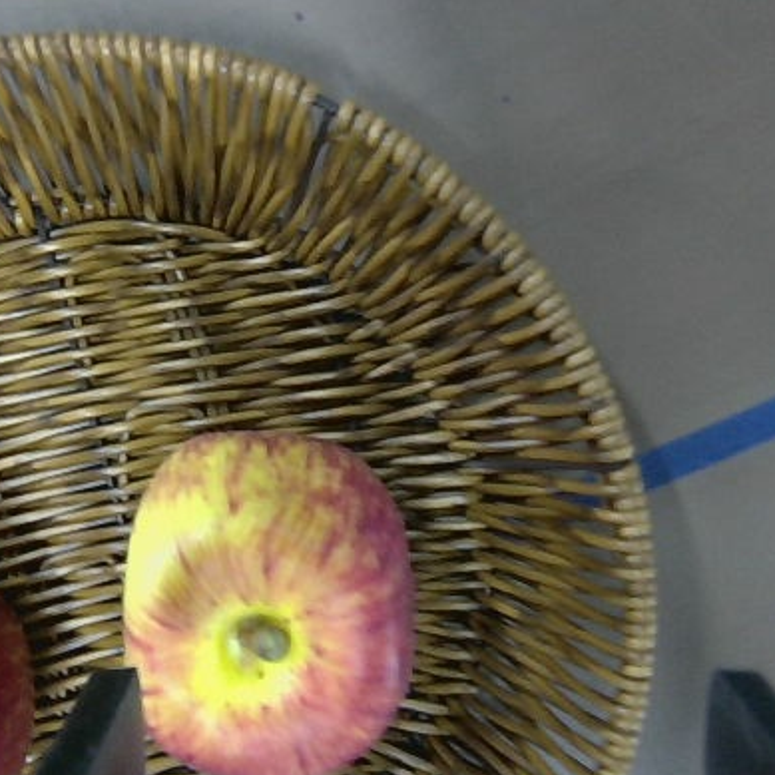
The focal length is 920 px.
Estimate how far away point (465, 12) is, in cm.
22.5
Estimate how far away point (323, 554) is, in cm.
17.4
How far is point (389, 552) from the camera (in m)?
0.181
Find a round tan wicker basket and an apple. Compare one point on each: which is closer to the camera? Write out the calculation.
Round tan wicker basket: pixel (28, 261), depth ≈ 23.1 cm
Apple: pixel (267, 576), depth ≈ 17.4 cm
Compare the depths: 17.4 < 23.1
Closer to the camera: apple
